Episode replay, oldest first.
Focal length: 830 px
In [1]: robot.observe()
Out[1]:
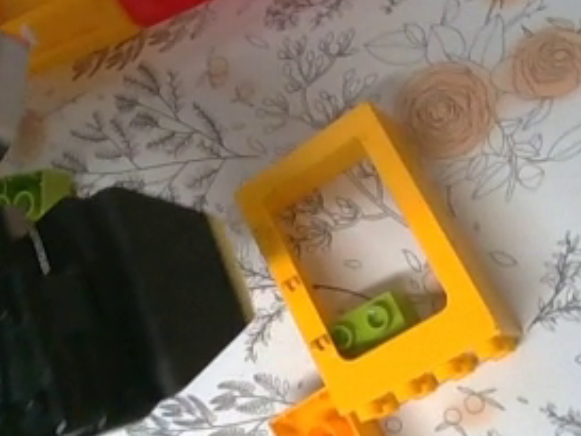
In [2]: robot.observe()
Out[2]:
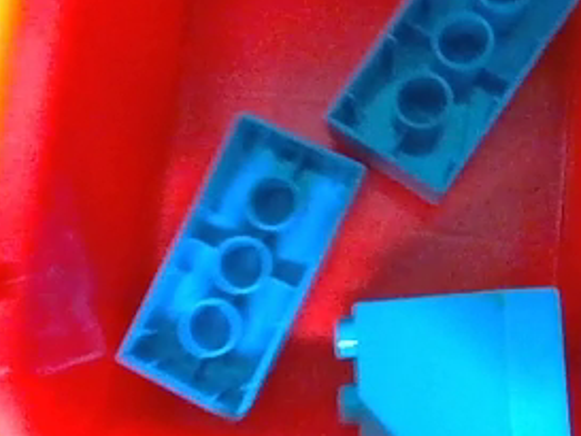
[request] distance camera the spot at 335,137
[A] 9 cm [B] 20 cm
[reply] [B]
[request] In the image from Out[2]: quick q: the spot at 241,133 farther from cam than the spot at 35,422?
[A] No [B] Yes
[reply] [B]
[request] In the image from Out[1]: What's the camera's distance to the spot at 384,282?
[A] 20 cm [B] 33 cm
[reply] [B]
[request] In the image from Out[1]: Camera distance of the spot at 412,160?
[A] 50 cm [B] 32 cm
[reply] [B]
